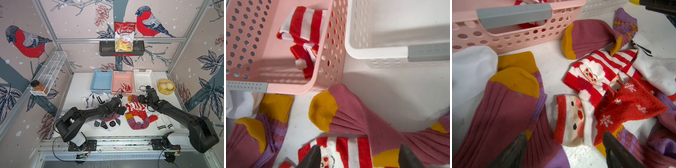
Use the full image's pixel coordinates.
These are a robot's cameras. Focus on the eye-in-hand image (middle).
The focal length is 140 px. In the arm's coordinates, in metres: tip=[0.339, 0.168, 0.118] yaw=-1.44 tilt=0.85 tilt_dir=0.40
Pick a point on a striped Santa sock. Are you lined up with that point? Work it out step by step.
Striped Santa sock: at (353, 165)
Spot straight below the gripper: (375, 143)
Gap right in the picture ≈ -0.036 m
Gap up in the picture ≈ -0.028 m
Picture right, in the arm's axes = (cos(yaw), sin(yaw)) = (cos(-1.44), sin(-1.44)) = (0.130, -0.991)
Picture up, in the arm's axes = (-sin(yaw), cos(yaw)) = (0.991, 0.130)
Move = gap right × picture right + gap up × picture up = -0.036 × (0.130, -0.991) + (-0.028) × (0.991, 0.130) = (-0.032, 0.032) m
New position = tip + move = (0.339, 0.168) + (-0.032, 0.032) = (0.307, 0.200) m
Distance to move = √((-0.032)² + 0.032²) = 0.045 m
Lined up (within 0.02 m)? 0.045 ≥ 0.02, so no
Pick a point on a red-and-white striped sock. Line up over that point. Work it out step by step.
Red-and-white striped sock: at (304, 25)
Spot straight below the gripper: (375, 143)
Gap right in the picture ≈ -0.108 m
Gap up in the picture ≈ 0.156 m
Picture right, in the arm's axes = (cos(yaw), sin(yaw)) = (cos(-1.44), sin(-1.44)) = (0.130, -0.991)
Picture up, in the arm's axes = (-sin(yaw), cos(yaw)) = (0.991, 0.130)
Move = gap right × picture right + gap up × picture up = -0.108 × (0.130, -0.991) + 0.156 × (0.991, 0.130) = (0.141, 0.127) m
New position = tip + move = (0.339, 0.168) + (0.141, 0.127) = (0.480, 0.295) m
Distance to move = √(0.141² + 0.127²) = 0.190 m
Lined up to begin with (within 0.02 m)? 0.190 ≥ 0.02, so no
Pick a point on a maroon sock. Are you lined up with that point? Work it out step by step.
Maroon sock: at (353, 121)
Spot straight below the gripper: (375, 143)
Gap right in the picture ≈ -0.039 m
Gap up in the picture ≈ 0.021 m
Picture right, in the arm's axes = (cos(yaw), sin(yaw)) = (cos(-1.44), sin(-1.44)) = (0.130, -0.991)
Picture up, in the arm's axes = (-sin(yaw), cos(yaw)) = (0.991, 0.130)
Move = gap right × picture right + gap up × picture up = -0.039 × (0.130, -0.991) + 0.021 × (0.991, 0.130) = (0.016, 0.041) m
New position = tip + move = (0.339, 0.168) + (0.016, 0.041) = (0.355, 0.209) m
Distance to move = √(0.016² + 0.041²) = 0.044 m
Lined up (within 0.02 m)? 0.044 ≥ 0.02, so no
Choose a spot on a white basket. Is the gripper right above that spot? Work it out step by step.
White basket: at (374, 49)
Spot straight below the gripper: (375, 143)
Gap right in the picture ≈ 0.009 m
Gap up in the picture ≈ 0.083 m
Picture right, in the arm's axes = (cos(yaw), sin(yaw)) = (cos(-1.44), sin(-1.44)) = (0.130, -0.991)
Picture up, in the arm's axes = (-sin(yaw), cos(yaw)) = (0.991, 0.130)
Move = gap right × picture right + gap up × picture up = 0.009 × (0.130, -0.991) + 0.083 × (0.991, 0.130) = (0.083, 0.002) m
New position = tip + move = (0.339, 0.168) + (0.083, 0.002) = (0.422, 0.170) m
Distance to move = √(0.083² + 0.002²) = 0.083 m
Lined up (within 0.02 m)? 0.083 ≥ 0.02, so no
